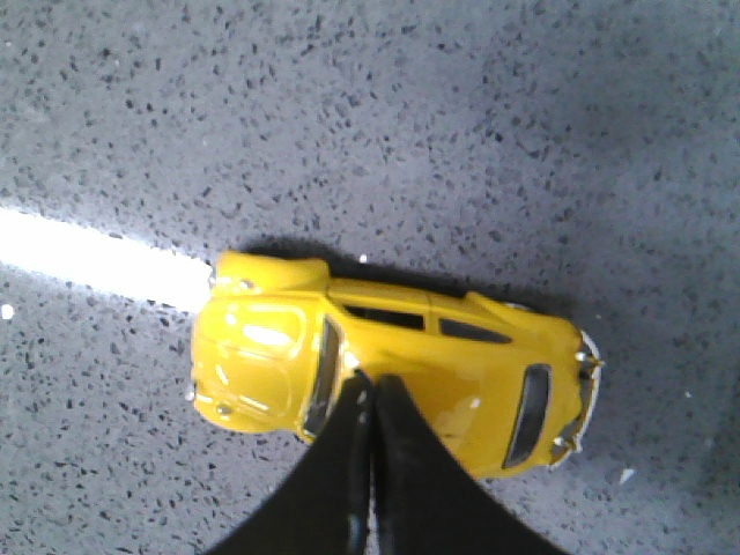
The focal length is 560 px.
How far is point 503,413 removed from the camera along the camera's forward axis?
13.4 cm

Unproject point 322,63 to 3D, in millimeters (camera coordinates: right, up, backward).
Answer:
(-15, 56, -158)

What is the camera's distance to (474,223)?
0.163m

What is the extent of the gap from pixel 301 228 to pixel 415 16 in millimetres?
66

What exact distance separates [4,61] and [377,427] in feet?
0.482

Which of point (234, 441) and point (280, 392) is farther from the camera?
point (234, 441)

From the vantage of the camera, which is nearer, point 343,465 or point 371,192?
point 343,465

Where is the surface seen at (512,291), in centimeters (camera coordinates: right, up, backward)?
(4.0, -0.8, -16.5)

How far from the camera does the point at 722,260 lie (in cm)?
16.4

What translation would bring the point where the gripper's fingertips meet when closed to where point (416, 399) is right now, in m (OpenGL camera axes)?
(0.009, 0.002, -0.010)

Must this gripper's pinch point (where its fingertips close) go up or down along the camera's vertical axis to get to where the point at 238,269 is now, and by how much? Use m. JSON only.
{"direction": "up", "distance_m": 0.031}

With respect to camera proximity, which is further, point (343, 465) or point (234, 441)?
point (234, 441)

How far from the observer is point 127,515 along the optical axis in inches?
6.82

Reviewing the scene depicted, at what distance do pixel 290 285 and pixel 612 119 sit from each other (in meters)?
0.101

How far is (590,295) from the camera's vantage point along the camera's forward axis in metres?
0.166

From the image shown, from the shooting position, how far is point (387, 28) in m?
0.157

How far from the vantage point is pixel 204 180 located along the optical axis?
0.530ft

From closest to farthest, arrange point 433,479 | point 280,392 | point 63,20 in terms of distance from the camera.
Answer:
point 433,479
point 280,392
point 63,20

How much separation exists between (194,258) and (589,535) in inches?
5.70

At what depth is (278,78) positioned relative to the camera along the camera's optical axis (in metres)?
0.158

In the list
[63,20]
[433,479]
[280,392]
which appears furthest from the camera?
[63,20]

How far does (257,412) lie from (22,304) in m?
0.081

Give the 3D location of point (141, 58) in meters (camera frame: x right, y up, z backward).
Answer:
(-0.064, 0.057, -0.158)

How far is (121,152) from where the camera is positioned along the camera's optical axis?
0.161 m

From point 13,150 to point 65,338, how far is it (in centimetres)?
5.5

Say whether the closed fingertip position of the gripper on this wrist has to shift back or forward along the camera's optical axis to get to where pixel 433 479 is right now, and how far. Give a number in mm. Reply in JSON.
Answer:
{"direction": "back", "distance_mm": 40}

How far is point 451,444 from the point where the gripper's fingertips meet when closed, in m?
0.023
